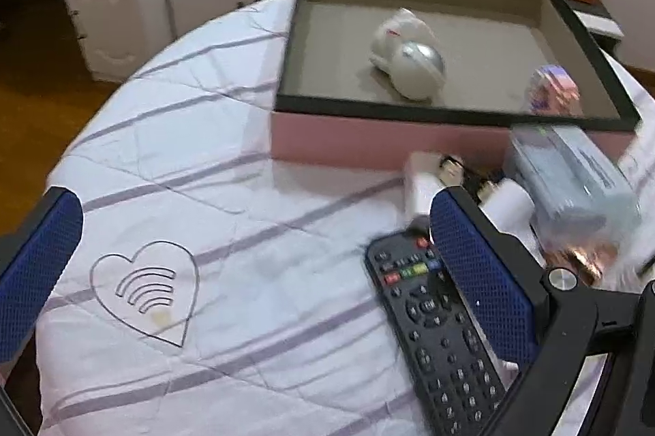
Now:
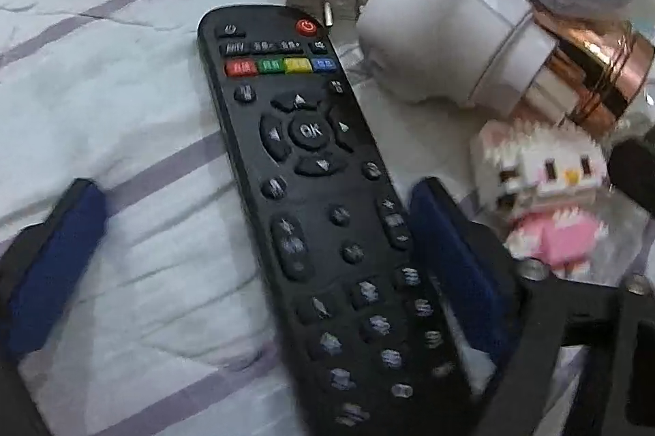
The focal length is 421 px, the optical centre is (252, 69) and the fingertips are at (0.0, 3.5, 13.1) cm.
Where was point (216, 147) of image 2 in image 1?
[368, 307]
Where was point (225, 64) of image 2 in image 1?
[383, 276]
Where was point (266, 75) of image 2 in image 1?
[405, 279]
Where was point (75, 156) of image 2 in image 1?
[288, 311]
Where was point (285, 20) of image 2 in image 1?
[411, 241]
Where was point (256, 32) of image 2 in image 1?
[396, 253]
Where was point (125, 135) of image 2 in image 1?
[317, 301]
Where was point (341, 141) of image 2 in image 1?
[444, 306]
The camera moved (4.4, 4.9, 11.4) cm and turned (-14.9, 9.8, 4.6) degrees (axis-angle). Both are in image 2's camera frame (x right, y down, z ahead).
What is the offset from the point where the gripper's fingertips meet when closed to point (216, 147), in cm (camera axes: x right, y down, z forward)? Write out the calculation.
In image 1: (368, 307)
Lens distortion: too large to triangulate
Depth by eye ≈ 12.0 cm
Right of the camera = (x − centre x) × depth / focal length = (216 − 252) × 12.0 / 421 = -1.0 cm
Down from the camera = (y − centre y) × depth / focal length = (147 − 69) × 12.0 / 421 = 2.2 cm
From the fingertips = (right, down, depth) − fingertips = (-1.0, 2.2, 12.0) − (0.0, 3.5, 13.1) = (-1.0, -1.3, -1.1) cm
Between the fingers? maybe
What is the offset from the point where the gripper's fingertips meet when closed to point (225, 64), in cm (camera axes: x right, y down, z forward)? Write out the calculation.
In image 1: (383, 276)
Lens distortion: too large to triangulate
Depth by eye ≈ 12.6 cm
Right of the camera = (x − centre x) × depth / focal length = (225 − 252) × 12.6 / 421 = -0.8 cm
Down from the camera = (y − centre y) × depth / focal length = (64 − 69) × 12.6 / 421 = -0.1 cm
From the fingertips = (right, down, depth) − fingertips = (-0.8, -0.1, 12.6) − (0.0, 3.5, 13.1) = (-0.8, -3.6, -0.5) cm
Between the fingers? no
